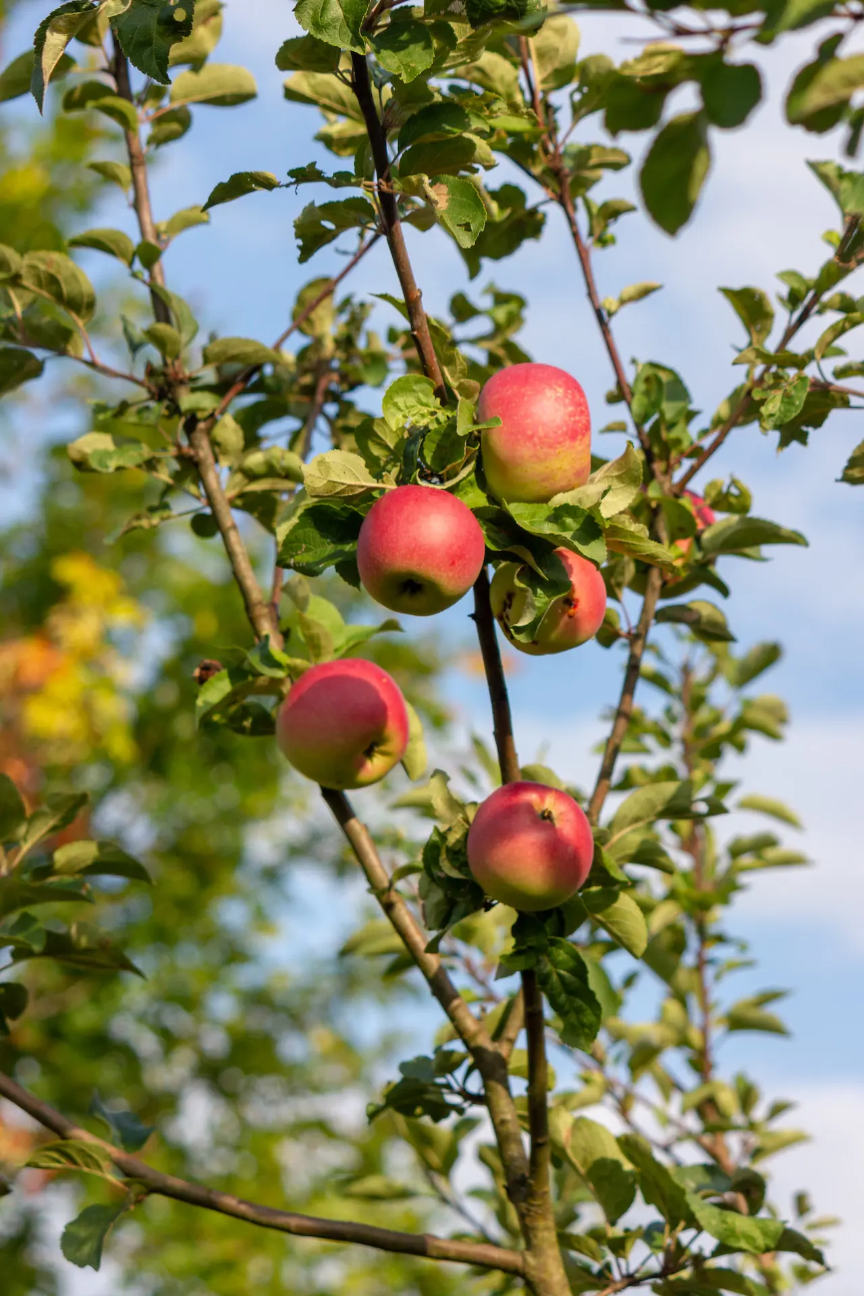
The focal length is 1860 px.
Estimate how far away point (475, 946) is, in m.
1.45
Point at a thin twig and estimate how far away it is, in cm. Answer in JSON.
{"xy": [395, 225], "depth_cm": 98.6}
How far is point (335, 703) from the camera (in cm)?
114.1
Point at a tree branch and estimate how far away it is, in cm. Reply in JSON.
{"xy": [446, 998], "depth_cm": 110.3}
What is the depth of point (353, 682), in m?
1.16
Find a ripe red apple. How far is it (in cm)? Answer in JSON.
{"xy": [534, 433], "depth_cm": 96.2}
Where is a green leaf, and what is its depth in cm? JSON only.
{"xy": [82, 952], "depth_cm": 123.2}
